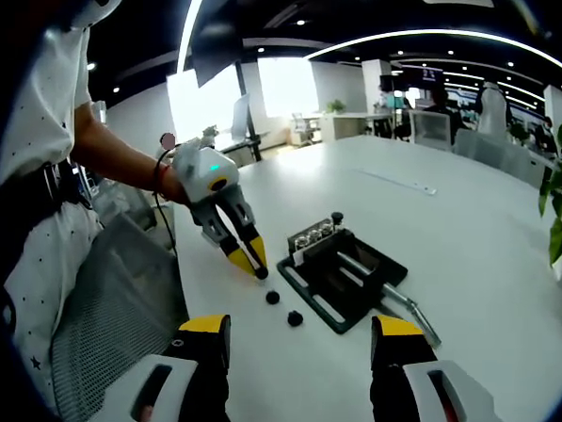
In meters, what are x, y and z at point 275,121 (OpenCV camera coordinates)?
(-0.169, -2.263, 4.674)

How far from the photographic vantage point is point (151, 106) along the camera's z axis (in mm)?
3426

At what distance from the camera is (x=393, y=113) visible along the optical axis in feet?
10.302

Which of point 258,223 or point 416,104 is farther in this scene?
point 416,104

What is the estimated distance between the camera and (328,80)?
4731mm

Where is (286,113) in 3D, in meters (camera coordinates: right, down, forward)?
(0.110, -2.504, 4.701)

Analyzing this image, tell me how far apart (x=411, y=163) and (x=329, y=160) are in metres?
0.332

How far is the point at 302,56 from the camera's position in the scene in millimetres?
4262

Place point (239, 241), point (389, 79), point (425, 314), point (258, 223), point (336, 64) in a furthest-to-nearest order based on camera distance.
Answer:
point (336, 64), point (389, 79), point (258, 223), point (239, 241), point (425, 314)

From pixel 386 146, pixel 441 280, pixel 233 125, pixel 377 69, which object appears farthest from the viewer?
pixel 377 69

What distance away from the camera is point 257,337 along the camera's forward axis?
0.206 metres

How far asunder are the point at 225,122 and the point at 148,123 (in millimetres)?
1884

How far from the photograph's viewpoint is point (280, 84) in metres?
4.385

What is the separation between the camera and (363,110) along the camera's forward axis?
5.332 meters

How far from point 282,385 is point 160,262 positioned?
12.80 inches

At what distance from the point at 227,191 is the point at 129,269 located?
0.767ft

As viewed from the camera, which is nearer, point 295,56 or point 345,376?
point 345,376

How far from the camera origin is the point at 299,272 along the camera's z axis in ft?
0.930

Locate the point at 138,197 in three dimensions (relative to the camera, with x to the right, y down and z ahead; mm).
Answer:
(-1152, -126, 1318)

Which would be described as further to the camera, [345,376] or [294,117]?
[294,117]

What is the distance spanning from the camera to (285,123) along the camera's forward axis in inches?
188.32

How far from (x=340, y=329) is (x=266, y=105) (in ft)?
16.738

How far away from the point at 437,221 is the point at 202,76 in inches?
53.70
